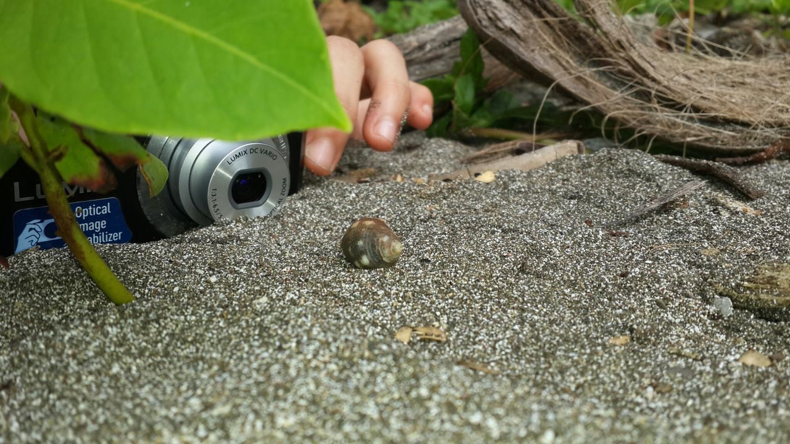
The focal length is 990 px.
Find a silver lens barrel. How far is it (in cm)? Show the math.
Pixel: (216, 182)
Endpoints: (137, 194), (287, 168)
Size in pixels = √((287 − 137)² + (194 − 168)²) = 152 px
Actual size ≈ 4.9 cm
Distance = focal length × actual size ÷ size in pixels = 990 × 4.9 ÷ 152 = 31.9 cm
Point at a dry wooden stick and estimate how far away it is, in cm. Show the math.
Pixel: (519, 161)
Endpoints: (431, 179), (584, 145)
Size in pixels = √((584 − 431)² + (179 − 145)²) = 157 px
Actual size ≈ 6.2 cm
Distance = focal length × actual size ÷ size in pixels = 990 × 6.2 ÷ 157 = 39.1 cm
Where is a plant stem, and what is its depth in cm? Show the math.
Pixel: (70, 217)
Endpoints: (17, 111), (118, 304)
Size in pixels = √((118 − 17)² + (304 − 111)²) = 218 px
Actual size ≈ 5.7 cm
Distance = focal length × actual size ÷ size in pixels = 990 × 5.7 ÷ 218 = 25.9 cm
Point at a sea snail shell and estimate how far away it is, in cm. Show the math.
Pixel: (371, 244)
Endpoints: (343, 237), (402, 250)
Size in pixels = √((402 − 343)² + (250 − 237)²) = 60 px
Actual size ≈ 1.8 cm
Distance = focal length × actual size ÷ size in pixels = 990 × 1.8 ÷ 60 = 29.7 cm
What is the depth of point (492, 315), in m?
0.279
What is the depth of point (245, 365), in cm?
25.1
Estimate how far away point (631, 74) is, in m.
0.401
